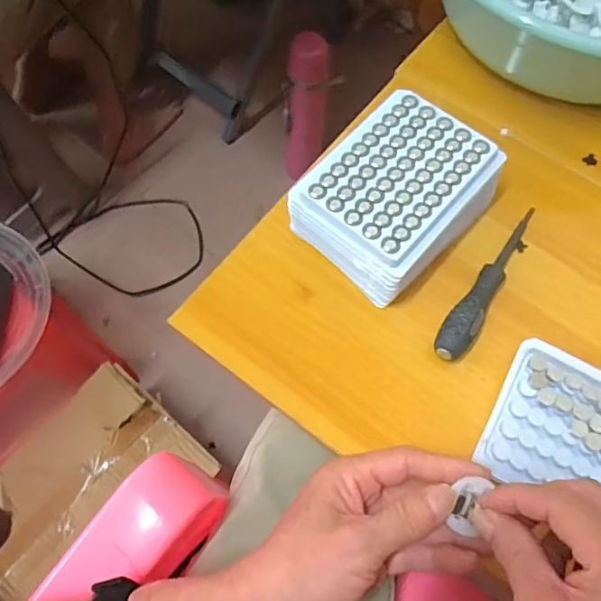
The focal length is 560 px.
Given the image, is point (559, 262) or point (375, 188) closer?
point (375, 188)

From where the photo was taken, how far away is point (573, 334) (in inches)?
15.55

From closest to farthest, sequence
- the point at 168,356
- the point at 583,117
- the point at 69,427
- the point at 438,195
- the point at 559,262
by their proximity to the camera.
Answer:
the point at 438,195 < the point at 559,262 < the point at 583,117 < the point at 69,427 < the point at 168,356

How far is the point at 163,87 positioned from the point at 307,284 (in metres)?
0.73

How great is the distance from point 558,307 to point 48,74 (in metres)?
0.96

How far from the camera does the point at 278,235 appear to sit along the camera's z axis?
16.29 inches

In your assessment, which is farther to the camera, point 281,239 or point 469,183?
point 281,239

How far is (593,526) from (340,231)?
21.4 cm

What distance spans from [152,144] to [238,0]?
1.267ft

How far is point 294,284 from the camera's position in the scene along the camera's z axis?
406mm

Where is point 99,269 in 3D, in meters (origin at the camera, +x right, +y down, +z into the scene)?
(-0.320, -0.050, 0.885)

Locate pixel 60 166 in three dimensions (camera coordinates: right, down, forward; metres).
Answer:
(-0.373, -0.208, 0.861)

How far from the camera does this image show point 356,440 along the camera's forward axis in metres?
0.36

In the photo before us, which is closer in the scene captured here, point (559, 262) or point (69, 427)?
point (559, 262)

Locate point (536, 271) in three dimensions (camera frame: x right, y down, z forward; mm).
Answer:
(173, -21, 406)

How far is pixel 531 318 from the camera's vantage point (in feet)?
1.30

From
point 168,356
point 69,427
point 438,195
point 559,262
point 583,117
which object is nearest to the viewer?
point 438,195

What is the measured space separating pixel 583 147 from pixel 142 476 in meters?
0.41

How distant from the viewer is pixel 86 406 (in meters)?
0.67

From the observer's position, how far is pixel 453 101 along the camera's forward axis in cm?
46.2

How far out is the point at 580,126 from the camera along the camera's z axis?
0.45 meters

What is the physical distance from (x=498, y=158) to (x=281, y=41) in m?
0.63

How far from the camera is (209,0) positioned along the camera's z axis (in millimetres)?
1089
